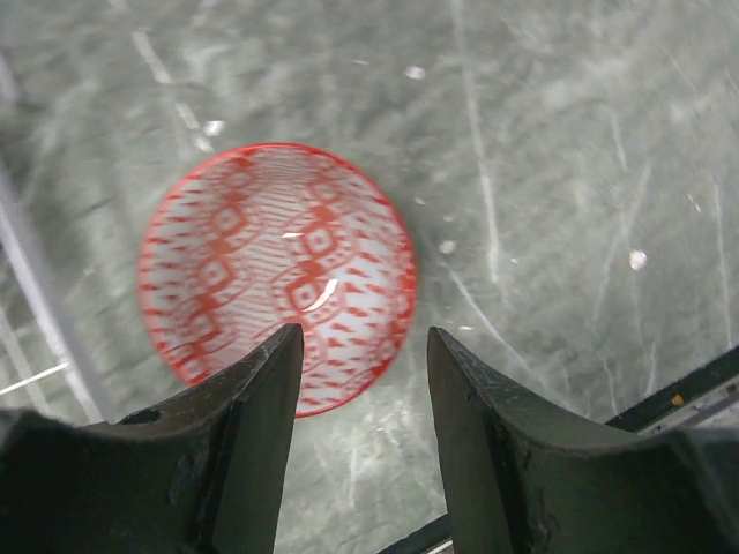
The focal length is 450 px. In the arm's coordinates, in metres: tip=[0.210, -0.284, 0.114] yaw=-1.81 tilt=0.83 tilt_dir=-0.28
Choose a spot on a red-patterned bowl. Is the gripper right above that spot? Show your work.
Red-patterned bowl: pixel (275, 236)
Spot straight below the gripper: (367, 310)
Gap right in the picture ≈ -0.048 m
Gap up in the picture ≈ 0.038 m
Picture right, in the arm's axes = (cos(yaw), sin(yaw)) = (cos(-1.81), sin(-1.81)) = (-0.237, -0.972)
Picture up, in the arm's axes = (-sin(yaw), cos(yaw)) = (0.972, -0.237)
Move = gap right * picture right + gap up * picture up = -0.048 * (-0.237, -0.972) + 0.038 * (0.972, -0.237) = (0.048, 0.038) m
Target = tip + move = (0.210, -0.284) + (0.048, 0.038) = (0.258, -0.246) m
Distance to move = sqrt(0.048^2 + 0.038^2) = 0.061 m
Lined up (within 0.02 m)? 0.061 >= 0.02, so no
